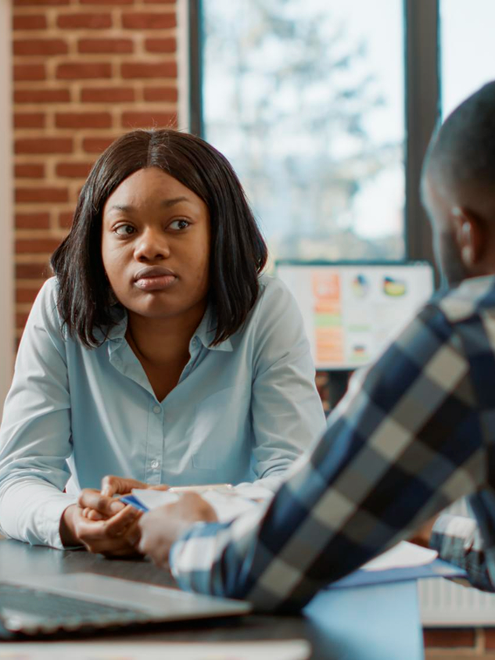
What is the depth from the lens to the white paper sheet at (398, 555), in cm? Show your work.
Edge pixels: (360, 567), (436, 558)
Physical size across the line of sight ~ 8.8 cm
Size in pixels = sqrt((436 - 360)**2 + (567 - 558)**2) = 77 px
Focal length ~ 1040 px
Distance = focal length * physical size / size in pixels = 1040 * 8.8 / 77 = 118.9 cm
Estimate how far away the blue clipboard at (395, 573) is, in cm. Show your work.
Edge pixels: (330, 584), (463, 572)
Physical size across the line of sight ~ 15.1 cm
Size in pixels = sqrt((463 - 330)**2 + (584 - 572)**2) = 134 px
Distance = focal length * physical size / size in pixels = 1040 * 15.1 / 134 = 117.2 cm
